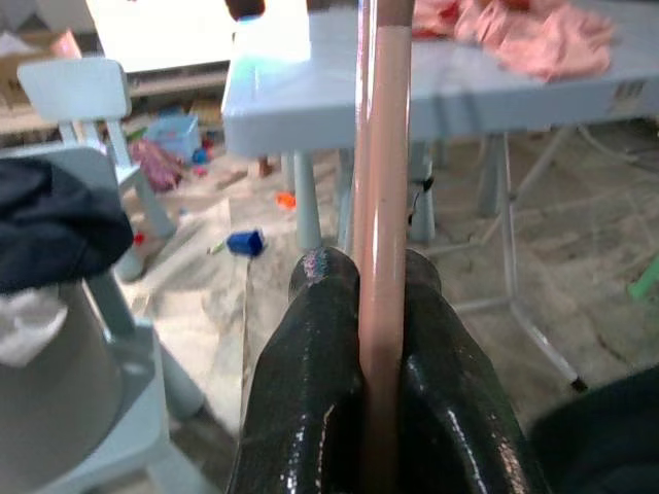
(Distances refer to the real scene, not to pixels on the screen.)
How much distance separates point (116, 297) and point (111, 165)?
236mm

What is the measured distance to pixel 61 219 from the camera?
446 mm

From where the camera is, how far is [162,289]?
1.27 m

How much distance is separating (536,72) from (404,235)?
386mm

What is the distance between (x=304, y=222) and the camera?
1312mm

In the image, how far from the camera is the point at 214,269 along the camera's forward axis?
1333 mm

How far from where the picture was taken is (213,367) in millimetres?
1035

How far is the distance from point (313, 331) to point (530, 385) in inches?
40.28

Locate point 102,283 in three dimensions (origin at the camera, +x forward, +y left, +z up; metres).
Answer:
(0.709, 0.391, -0.061)

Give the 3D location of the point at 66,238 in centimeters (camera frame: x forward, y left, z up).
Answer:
(43.7, 27.9, 1.0)

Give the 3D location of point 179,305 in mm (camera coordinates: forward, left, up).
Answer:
(1216, 444, -168)

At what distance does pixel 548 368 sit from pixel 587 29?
766 mm

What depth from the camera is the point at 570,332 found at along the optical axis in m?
1.05

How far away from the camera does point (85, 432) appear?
56.4 centimetres

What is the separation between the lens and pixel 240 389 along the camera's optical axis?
0.99m

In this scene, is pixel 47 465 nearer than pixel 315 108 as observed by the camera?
No

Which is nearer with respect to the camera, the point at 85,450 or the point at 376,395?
the point at 376,395

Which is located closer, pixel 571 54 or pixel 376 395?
pixel 376 395

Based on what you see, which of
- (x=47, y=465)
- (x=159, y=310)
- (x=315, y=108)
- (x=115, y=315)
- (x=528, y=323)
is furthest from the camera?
(x=159, y=310)

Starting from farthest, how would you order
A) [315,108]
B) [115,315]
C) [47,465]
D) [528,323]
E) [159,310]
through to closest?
[159,310] > [528,323] > [115,315] > [47,465] > [315,108]

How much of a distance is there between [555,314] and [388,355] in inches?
47.43

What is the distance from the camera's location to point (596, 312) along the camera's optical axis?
3.625 feet

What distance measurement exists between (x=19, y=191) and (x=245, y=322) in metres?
0.75
